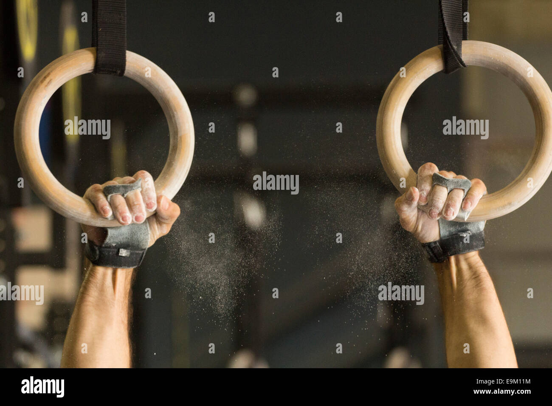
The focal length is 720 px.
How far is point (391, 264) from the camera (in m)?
1.006
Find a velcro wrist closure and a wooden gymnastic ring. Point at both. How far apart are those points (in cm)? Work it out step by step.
Velcro wrist closure: pixel (454, 246), depth ≈ 99.0 cm
Wooden gymnastic ring: pixel (68, 73), depth ≈ 93.3 cm
Offset in the image plane ≈ 56.2 cm
Depth offset = 99.0 − 93.3 = 5.7 cm
Total distance = √(offset in the image plane² + depth offset²) = √(56.2² + 5.7²) = 56.5 cm
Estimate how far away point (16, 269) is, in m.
0.998
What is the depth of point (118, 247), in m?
0.979
